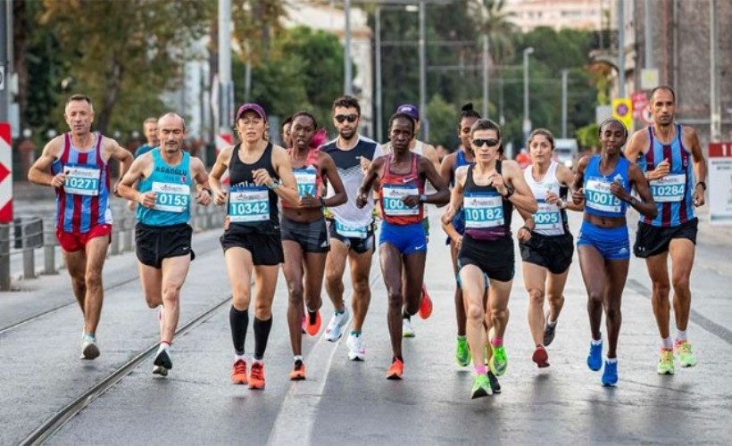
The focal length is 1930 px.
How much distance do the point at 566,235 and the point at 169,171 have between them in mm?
2825

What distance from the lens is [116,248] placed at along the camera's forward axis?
1222 inches

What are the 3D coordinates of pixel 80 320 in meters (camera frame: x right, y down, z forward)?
(-2.60, 0.89, 17.59)

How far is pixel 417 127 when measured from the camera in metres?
14.0

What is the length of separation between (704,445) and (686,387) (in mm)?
2522

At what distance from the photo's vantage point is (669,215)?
1332 cm

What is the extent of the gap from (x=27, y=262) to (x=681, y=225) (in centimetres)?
1265

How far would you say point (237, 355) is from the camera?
1250 centimetres

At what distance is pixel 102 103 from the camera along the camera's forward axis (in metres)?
66.4

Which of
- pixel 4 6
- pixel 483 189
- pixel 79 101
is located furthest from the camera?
pixel 4 6

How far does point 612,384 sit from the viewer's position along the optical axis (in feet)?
40.5

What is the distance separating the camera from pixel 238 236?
41.0 ft

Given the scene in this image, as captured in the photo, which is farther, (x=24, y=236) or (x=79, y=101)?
(x=24, y=236)

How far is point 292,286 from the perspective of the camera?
12.9 m

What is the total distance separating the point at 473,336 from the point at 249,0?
46458 millimetres

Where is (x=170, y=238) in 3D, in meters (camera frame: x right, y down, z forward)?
(-1.36, 0.11, 13.41)

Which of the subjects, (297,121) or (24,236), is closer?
(297,121)

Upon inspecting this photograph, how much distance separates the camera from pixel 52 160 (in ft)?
47.5

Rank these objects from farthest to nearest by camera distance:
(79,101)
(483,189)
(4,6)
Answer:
(4,6) → (79,101) → (483,189)

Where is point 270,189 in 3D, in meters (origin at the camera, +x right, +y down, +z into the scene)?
(-0.62, -0.22, 12.49)

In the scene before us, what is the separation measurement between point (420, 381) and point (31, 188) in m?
54.1

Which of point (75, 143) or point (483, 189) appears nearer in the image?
point (483, 189)

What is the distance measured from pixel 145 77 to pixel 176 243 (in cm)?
5036
